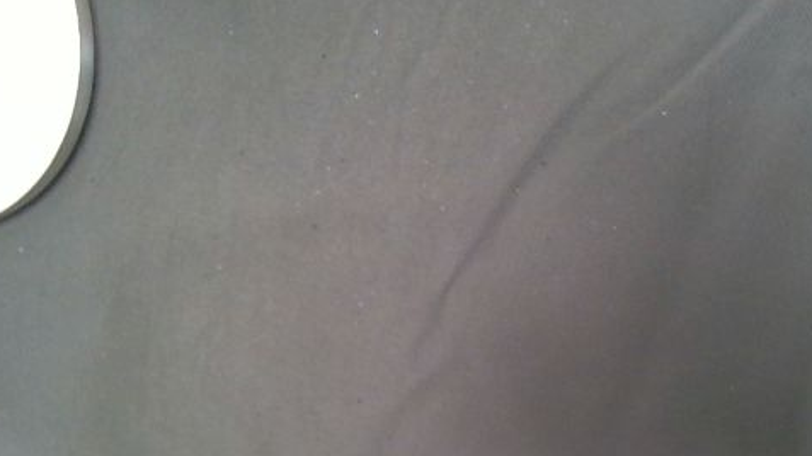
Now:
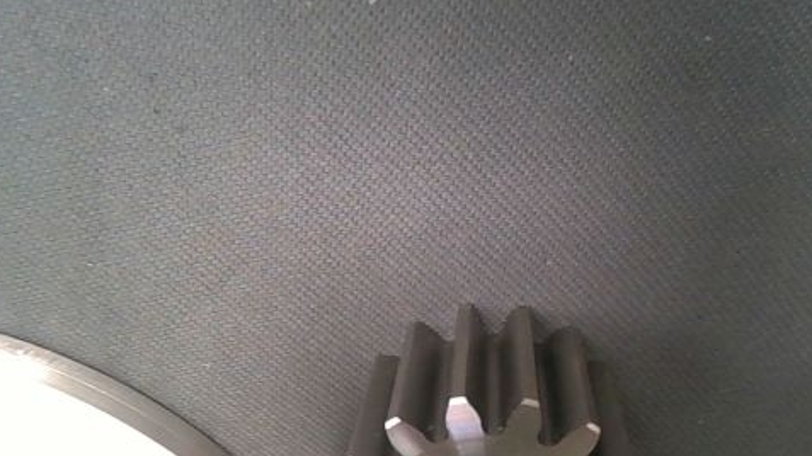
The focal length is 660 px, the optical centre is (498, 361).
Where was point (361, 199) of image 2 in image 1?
out of view
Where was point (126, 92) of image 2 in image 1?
out of view
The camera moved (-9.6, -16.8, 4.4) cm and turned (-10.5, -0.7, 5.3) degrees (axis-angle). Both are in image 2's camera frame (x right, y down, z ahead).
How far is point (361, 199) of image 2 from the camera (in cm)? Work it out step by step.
In image 1: out of view, so can't triangulate
Depth ≈ 8.9 cm
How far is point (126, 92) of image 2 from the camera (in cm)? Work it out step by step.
In image 1: out of view, so can't triangulate
Depth ≈ 8.1 cm
